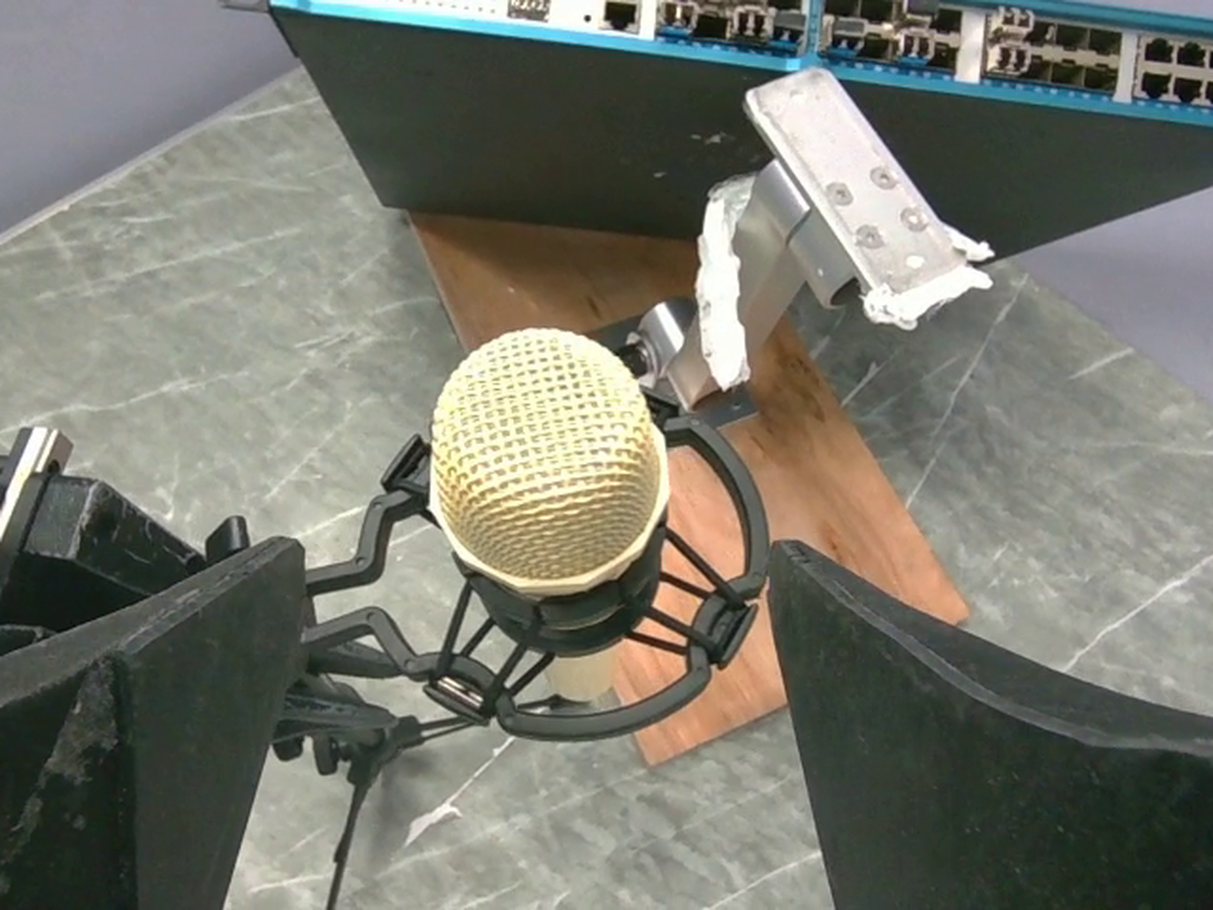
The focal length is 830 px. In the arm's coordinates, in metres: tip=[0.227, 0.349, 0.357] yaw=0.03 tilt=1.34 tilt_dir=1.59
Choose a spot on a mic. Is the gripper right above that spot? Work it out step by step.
Mic: at (550, 469)
Spot straight below the gripper: (530, 592)
Error right in the picture: about 0.004 m
Error up in the picture: about 0.018 m
Picture right, in the arm's axes = (cos(yaw), sin(yaw)) = (cos(0.03), sin(0.03)) = (1.000, 0.030)
Picture up, in the arm's axes = (-sin(yaw), cos(yaw)) = (-0.030, 1.000)
Move = error right * picture right + error up * picture up = 0.004 * (1.000, 0.030) + 0.018 * (-0.030, 1.000) = (0.003, 0.018) m
Goal = tip + move = (0.227, 0.349) + (0.003, 0.018) = (0.230, 0.367) m
Distance to move = sqrt(0.003^2 + 0.018^2) = 0.018 m
Lined up (within 0.02 m)? 0.018 < 0.02, so yes
